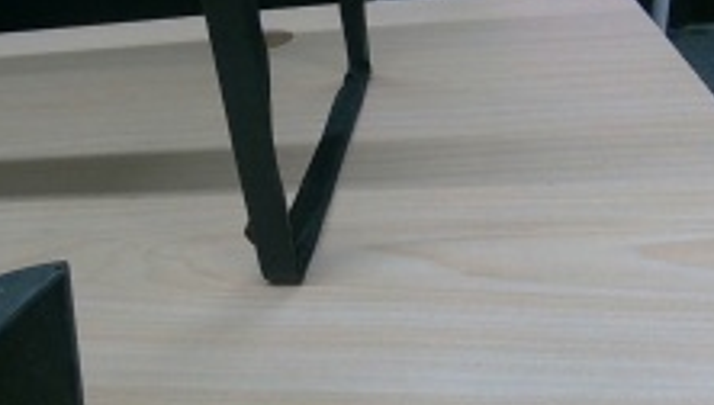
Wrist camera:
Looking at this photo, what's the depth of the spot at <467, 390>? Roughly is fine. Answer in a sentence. Looking through the camera, the spot at <467, 390> is about 18 cm away.
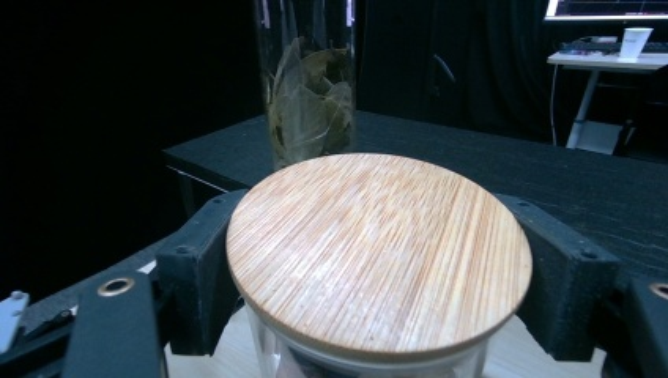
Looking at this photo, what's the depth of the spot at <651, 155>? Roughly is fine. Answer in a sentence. Looking through the camera, the spot at <651, 155> is about 128 cm away.
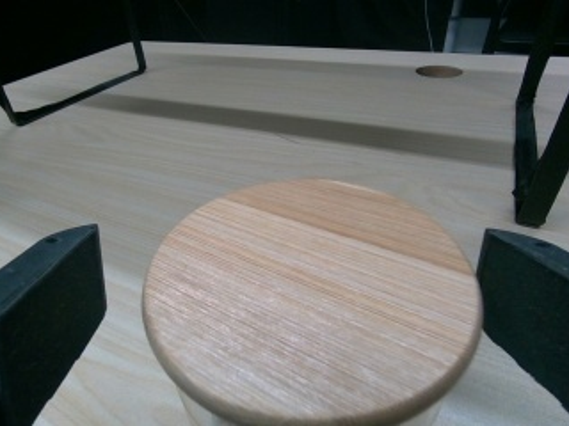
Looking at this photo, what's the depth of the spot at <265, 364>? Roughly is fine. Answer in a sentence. Looking through the camera, the spot at <265, 364> is about 6 cm away.
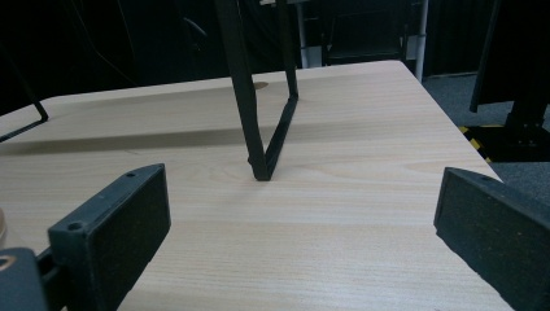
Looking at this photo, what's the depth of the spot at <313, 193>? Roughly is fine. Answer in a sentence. Looking through the camera, the spot at <313, 193> is about 21 cm away.
